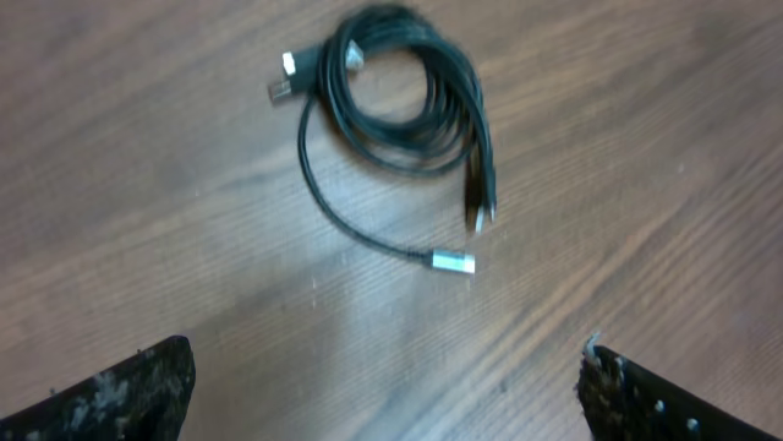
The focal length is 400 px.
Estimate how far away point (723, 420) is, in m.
0.061
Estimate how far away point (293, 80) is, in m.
0.249
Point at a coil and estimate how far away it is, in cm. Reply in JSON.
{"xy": [404, 86], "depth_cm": 26.8}
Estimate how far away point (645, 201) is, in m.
0.293
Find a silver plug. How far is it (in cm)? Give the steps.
Location: (453, 261)
Opposite edges: (431, 258), (473, 264)
Apparent size = sqrt((473 - 431)^2 + (264 - 258)^2) = 42 px
Actual size ≈ 2.9 cm
Depth = focal length * actual size / apparent size = 400 * 2.9 / 42 = 27.6 cm
